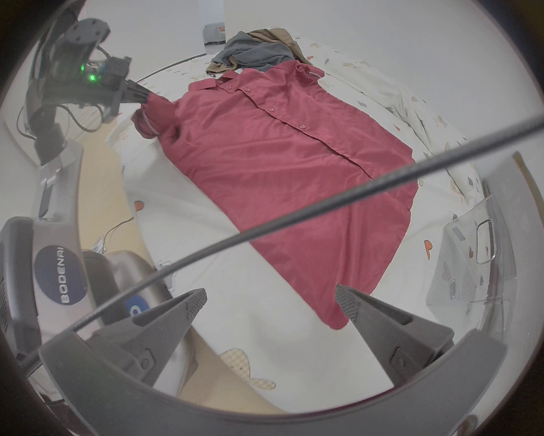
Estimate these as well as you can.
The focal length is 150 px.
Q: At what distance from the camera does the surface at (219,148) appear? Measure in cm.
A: About 23.8 cm.
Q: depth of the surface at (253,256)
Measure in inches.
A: Maybe 7.1 in.
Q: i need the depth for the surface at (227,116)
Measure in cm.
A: Looks like 27.6 cm.
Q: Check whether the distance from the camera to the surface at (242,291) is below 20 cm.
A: yes
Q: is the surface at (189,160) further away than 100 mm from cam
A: yes
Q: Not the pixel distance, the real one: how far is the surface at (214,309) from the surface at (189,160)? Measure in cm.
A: Just about 23.1 cm.
